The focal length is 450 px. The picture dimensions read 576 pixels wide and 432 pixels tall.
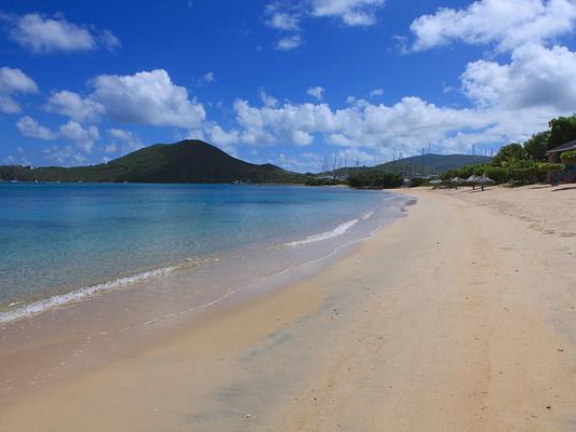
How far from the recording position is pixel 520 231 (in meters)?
16.1

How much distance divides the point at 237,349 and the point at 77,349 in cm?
241

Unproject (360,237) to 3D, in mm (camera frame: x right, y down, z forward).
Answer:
(3299, 965, 20750)

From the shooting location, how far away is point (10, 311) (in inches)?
347

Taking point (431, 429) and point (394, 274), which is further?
point (394, 274)

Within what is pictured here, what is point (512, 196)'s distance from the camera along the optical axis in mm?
39041

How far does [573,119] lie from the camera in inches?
2453

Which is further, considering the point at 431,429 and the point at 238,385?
the point at 238,385

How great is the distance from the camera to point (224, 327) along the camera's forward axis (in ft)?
25.1

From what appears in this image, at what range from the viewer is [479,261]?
11.4m

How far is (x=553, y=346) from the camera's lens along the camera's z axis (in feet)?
18.3

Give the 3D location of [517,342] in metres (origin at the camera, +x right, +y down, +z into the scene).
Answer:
(2.89, 1.60, 5.78)

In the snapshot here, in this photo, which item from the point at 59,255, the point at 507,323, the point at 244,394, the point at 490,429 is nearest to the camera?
the point at 490,429

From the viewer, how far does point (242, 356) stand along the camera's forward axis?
6.15 metres

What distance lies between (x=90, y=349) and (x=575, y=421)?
605 cm

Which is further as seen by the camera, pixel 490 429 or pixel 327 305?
pixel 327 305

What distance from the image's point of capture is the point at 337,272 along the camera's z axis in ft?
40.1

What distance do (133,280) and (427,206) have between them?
33063mm

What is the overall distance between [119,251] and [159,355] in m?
11.5

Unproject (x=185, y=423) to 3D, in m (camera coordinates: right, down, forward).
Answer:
(-0.98, 1.98, 4.29)

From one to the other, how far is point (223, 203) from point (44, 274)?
45652mm

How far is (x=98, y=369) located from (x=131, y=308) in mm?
3296

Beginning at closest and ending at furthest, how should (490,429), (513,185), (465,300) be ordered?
(490,429)
(465,300)
(513,185)
